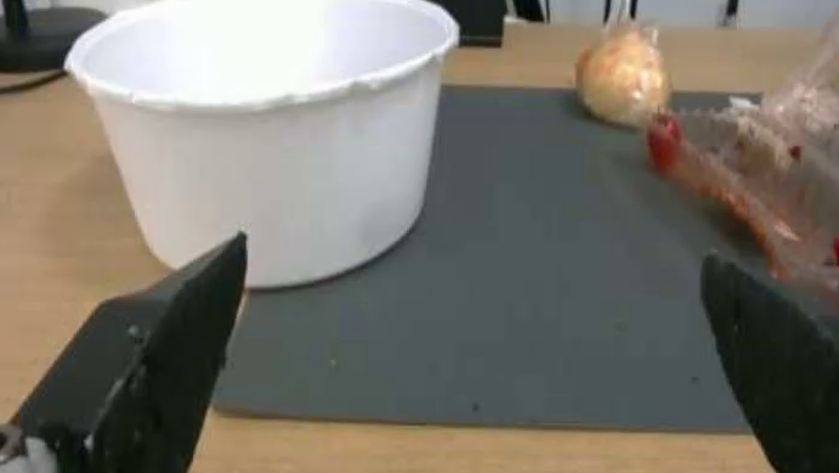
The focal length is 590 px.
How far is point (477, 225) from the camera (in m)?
0.389
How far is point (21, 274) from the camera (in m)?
0.350
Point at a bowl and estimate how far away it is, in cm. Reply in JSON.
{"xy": [268, 125], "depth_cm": 28.4}
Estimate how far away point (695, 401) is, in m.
0.274
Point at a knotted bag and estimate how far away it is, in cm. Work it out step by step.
Location: (624, 74)
Edges: (576, 87), (664, 65)
Apparent size = sqrt((664 - 576)^2 + (87 - 65)^2) = 91 px
Physical size: about 7.4 cm
Depth = focal length * physical size / apparent size = 590 * 7.4 / 91 = 48.0 cm
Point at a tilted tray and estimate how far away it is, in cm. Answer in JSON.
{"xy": [816, 198], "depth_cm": 37.7}
